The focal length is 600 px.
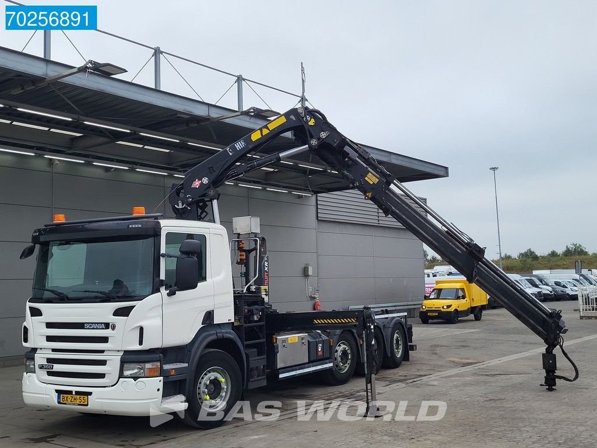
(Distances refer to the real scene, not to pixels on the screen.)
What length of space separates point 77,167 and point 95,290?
9952 millimetres

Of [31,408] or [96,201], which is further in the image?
[96,201]

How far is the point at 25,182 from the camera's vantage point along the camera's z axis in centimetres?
1548

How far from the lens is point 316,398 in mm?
10375

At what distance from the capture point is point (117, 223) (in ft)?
26.2

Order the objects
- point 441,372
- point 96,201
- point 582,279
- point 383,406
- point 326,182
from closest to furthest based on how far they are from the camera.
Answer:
point 383,406 < point 441,372 < point 96,201 < point 326,182 < point 582,279

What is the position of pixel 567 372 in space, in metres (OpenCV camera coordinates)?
(5.45, 3.00, 12.22)

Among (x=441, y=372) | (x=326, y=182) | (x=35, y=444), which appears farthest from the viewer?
(x=326, y=182)

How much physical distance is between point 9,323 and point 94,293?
28.6ft

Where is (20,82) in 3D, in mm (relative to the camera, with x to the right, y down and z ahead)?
(-5529, -2808, 11984)

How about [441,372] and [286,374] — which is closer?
[286,374]

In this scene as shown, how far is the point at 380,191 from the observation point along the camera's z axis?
10.7 metres

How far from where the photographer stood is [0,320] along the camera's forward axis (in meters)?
14.8

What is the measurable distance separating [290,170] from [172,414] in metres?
13.5

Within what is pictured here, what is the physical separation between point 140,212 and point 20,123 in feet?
26.3

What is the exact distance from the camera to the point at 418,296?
105 feet

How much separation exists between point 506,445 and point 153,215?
526 cm

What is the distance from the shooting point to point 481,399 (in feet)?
32.1

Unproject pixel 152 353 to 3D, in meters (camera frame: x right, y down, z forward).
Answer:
(-1.84, 1.63, 7.60)

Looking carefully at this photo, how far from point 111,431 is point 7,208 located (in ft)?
29.1

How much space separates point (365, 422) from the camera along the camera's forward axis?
8.33 metres

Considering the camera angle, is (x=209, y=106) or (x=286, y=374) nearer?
(x=286, y=374)

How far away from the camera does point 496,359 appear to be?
14734mm
